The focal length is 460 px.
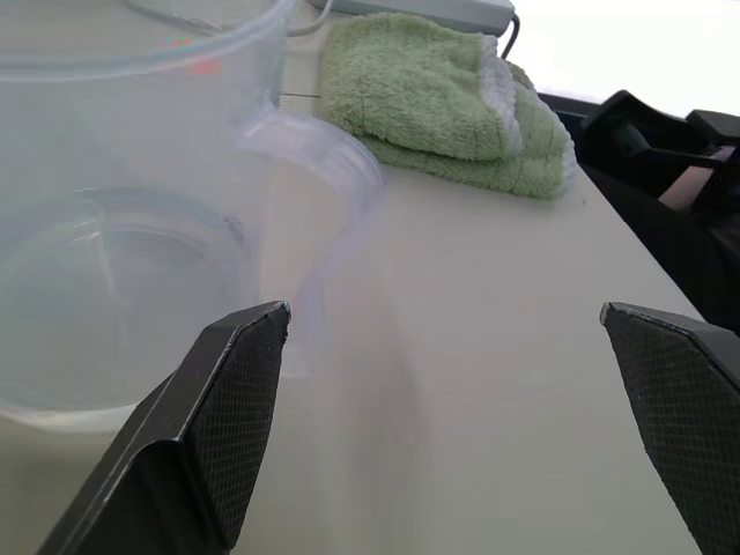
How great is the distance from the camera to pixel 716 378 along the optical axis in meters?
0.065

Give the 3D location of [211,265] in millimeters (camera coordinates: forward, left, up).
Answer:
(148, 50, 3)

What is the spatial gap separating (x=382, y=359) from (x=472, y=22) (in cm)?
36.9

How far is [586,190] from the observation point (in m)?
0.294

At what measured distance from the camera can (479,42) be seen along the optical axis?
0.314m

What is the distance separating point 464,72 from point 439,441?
23.7 cm

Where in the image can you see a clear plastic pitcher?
(128,266)

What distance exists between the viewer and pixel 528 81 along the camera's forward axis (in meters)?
0.336

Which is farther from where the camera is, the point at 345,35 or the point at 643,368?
the point at 345,35

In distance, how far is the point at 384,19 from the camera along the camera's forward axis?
11.82 inches

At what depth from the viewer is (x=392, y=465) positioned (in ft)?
0.446

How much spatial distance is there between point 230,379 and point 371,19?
0.964ft

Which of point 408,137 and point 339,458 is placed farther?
point 408,137

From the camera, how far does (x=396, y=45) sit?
0.283 meters

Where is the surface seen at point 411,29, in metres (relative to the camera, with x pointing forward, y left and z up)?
(0.300, -0.030, 0.162)

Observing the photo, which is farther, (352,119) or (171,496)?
(352,119)

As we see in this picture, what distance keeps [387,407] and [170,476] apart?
99 millimetres

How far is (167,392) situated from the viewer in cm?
6.2
